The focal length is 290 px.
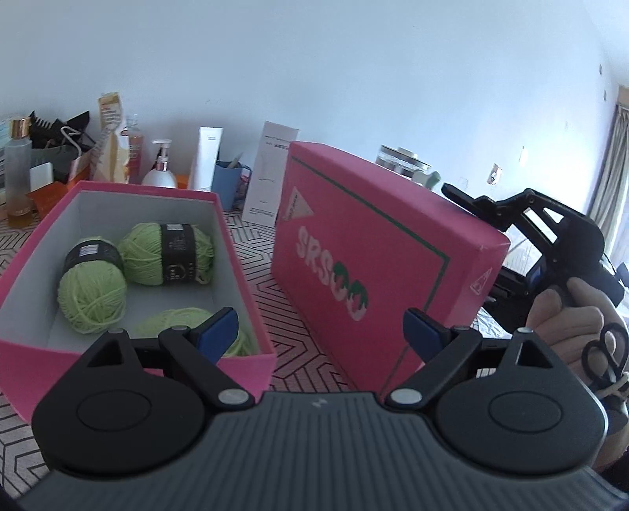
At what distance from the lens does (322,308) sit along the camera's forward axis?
32.5 cm

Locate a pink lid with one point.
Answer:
(374, 244)

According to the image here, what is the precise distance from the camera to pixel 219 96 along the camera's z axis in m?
0.561

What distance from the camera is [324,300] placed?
1.046ft

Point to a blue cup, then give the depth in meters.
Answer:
(228, 183), 0.591 meters

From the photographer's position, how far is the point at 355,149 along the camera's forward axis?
0.741 m

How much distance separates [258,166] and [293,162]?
0.265 metres

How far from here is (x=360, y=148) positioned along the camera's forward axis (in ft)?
2.447

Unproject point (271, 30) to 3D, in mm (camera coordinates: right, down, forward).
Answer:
(-105, -479, 526)

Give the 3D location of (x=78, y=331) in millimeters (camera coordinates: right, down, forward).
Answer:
(-230, 84, 200)

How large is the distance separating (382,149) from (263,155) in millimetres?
259

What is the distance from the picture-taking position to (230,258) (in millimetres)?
266

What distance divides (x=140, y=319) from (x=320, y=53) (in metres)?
0.653

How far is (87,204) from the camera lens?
30.1 centimetres

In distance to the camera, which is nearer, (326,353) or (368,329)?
(368,329)

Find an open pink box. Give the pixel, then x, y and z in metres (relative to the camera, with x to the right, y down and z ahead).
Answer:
[227,258], at (-0.089, 0.014, 0.278)

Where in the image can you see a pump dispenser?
(160, 169)

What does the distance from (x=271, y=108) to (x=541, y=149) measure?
128.3 cm

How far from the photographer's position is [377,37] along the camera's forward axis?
612 millimetres

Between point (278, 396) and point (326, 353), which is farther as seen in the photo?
point (326, 353)

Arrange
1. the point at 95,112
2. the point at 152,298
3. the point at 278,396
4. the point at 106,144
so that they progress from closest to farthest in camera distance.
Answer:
the point at 278,396 → the point at 152,298 → the point at 106,144 → the point at 95,112
